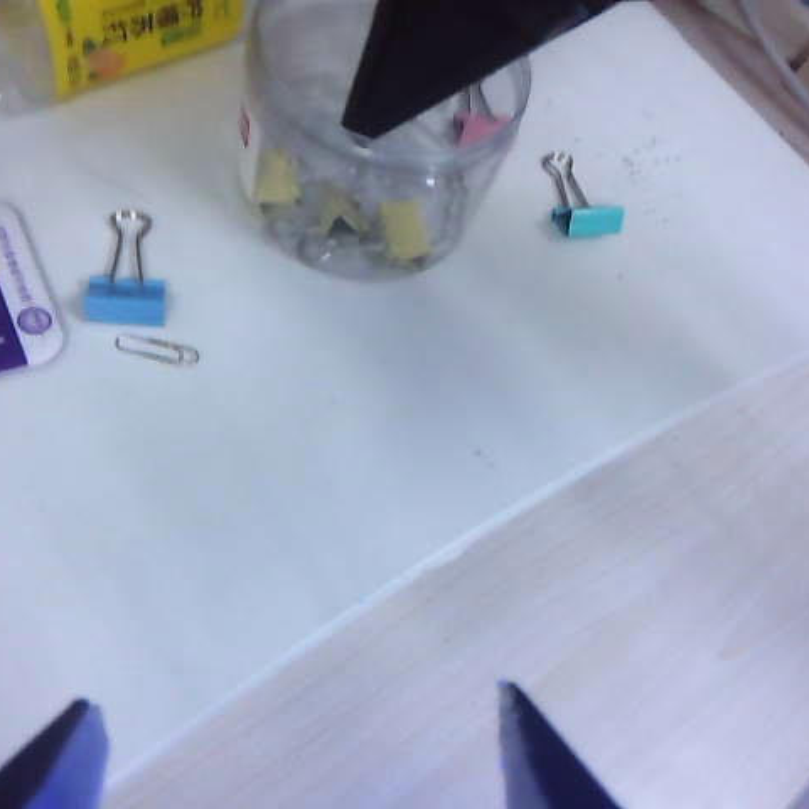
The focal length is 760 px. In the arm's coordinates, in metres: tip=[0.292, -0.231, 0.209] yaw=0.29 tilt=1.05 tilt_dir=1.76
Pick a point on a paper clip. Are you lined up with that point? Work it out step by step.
Paper clip: at (157, 351)
Spot straight below the gripper: (237, 794)
Offset right in the image ≈ -0.043 m
Offset up in the image ≈ 0.134 m
Image right, in the arm's axes = (cos(yaw), sin(yaw)) = (cos(0.29), sin(0.29)) = (0.958, 0.286)
Image up, in the arm's axes = (-sin(yaw), cos(yaw)) = (-0.286, 0.958)
Move = offset right × image right + offset up × image up = -0.043 × (0.958, 0.286) + 0.134 × (-0.286, 0.958) = (-0.080, 0.116) m
Goal = tip + move = (0.292, -0.231) + (-0.080, 0.116) = (0.212, -0.115) m
Length of the move = √((-0.080)² + 0.116²) = 0.141 m
Lined up (within 0.02 m)? 0.141 ≥ 0.02, so no
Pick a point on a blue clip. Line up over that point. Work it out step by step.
Blue clip: at (127, 297)
Spot straight below the gripper: (237, 794)
Offset right in the image ≈ -0.056 m
Offset up in the image ≈ 0.149 m
Image right, in the arm's axes = (cos(yaw), sin(yaw)) = (cos(0.29), sin(0.29)) = (0.958, 0.286)
Image up, in the arm's axes = (-sin(yaw), cos(yaw)) = (-0.286, 0.958)
Move = offset right × image right + offset up × image up = -0.056 × (0.958, 0.286) + 0.149 × (-0.286, 0.958) = (-0.096, 0.127) m
Goal = tip + move = (0.292, -0.231) + (-0.096, 0.127) = (0.196, -0.104) m
Length of the move = √((-0.096)² + 0.127²) = 0.159 m
Lined up before the move (within 0.02 m)? 0.159 ≥ 0.02, so no
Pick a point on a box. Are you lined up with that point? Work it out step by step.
Box: at (376, 160)
Spot straight below the gripper: (237, 794)
Offset right in the image ≈ 0.021 m
Offset up in the image ≈ 0.182 m
Image right, in the arm's axes = (cos(yaw), sin(yaw)) = (cos(0.29), sin(0.29)) = (0.958, 0.286)
Image up, in the arm's axes = (-sin(yaw), cos(yaw)) = (-0.286, 0.958)
Move = offset right × image right + offset up × image up = 0.021 × (0.958, 0.286) + 0.182 × (-0.286, 0.958) = (-0.032, 0.180) m
Goal = tip + move = (0.292, -0.231) + (-0.032, 0.180) = (0.260, -0.051) m
Length of the move = √((-0.032)² + 0.180²) = 0.183 m
Lined up (within 0.02 m)? 0.183 ≥ 0.02, so no
